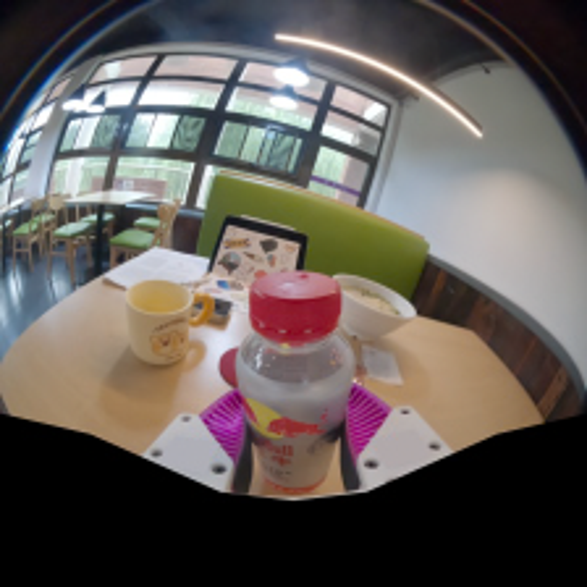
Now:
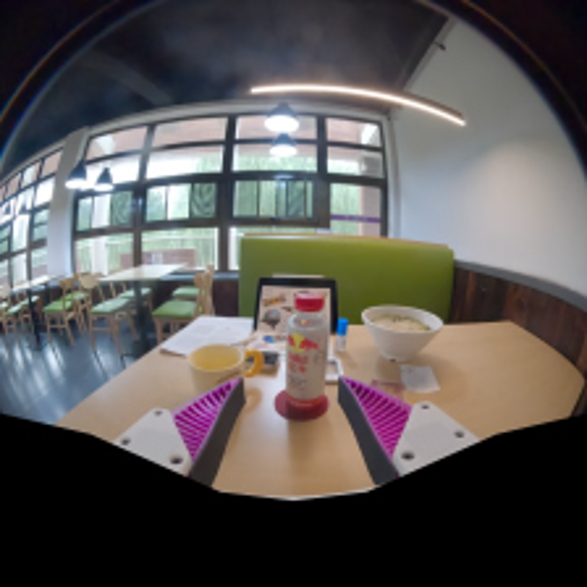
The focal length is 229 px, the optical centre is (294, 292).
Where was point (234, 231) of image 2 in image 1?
[210, 169]
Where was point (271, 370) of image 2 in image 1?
[220, 322]
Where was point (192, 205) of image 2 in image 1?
[175, 137]
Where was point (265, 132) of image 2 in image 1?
[271, 81]
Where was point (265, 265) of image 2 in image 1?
[234, 207]
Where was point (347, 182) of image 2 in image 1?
[336, 148]
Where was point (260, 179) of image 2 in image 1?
[250, 124]
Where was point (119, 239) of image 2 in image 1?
[95, 162]
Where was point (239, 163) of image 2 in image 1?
[234, 105]
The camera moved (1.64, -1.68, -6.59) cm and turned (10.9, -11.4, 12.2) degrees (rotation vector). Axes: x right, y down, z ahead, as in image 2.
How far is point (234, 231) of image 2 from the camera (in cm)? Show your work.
Same point in image 1: (210, 169)
Lens distortion: too large to triangulate
Estimated depth ≈ 289.2 cm
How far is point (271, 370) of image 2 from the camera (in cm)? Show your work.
Same point in image 1: (220, 322)
Lens distortion: small
Without the rotation = (220, 322) rotated by (-10.9, 11.4, -12.2) degrees = (278, 376)
Parallax in x = 278 − 271 = 7 px, too small to triangulate
Estimated depth ≈ 44.3 cm
